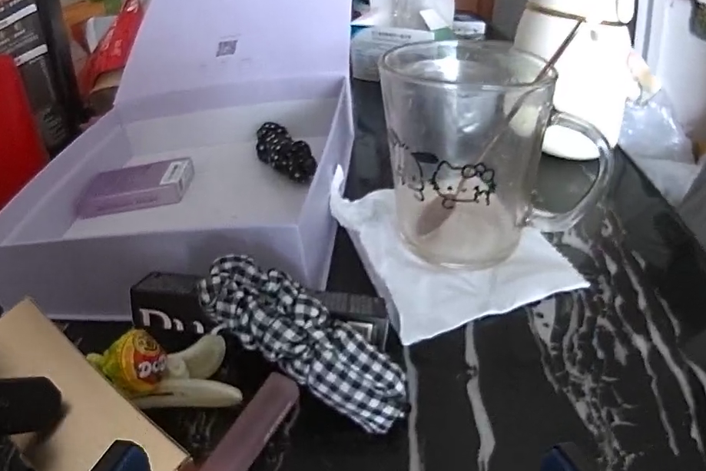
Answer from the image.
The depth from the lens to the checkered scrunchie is 174mm.
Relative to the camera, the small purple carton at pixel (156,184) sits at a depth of 324mm.
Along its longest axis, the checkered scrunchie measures 95mm.
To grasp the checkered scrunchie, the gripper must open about 27mm.
